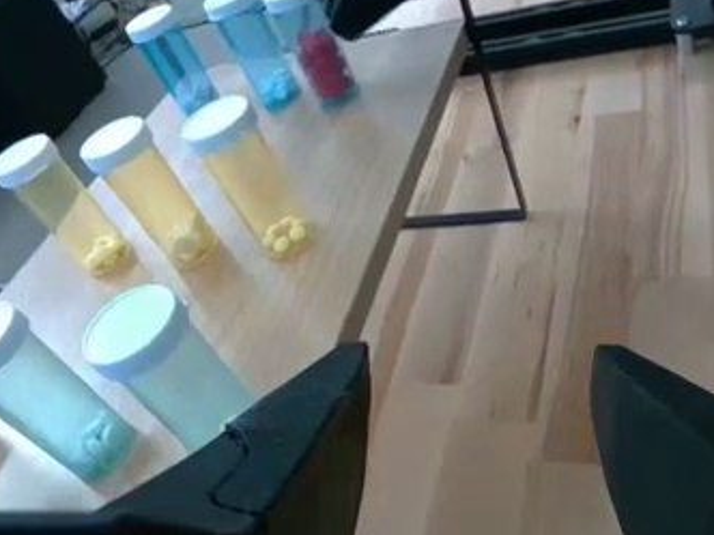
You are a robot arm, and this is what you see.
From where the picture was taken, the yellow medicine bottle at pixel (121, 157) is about 10.0 inches away.
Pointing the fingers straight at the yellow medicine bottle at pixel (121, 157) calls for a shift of 4.9 inches left and 0.1 inches up.
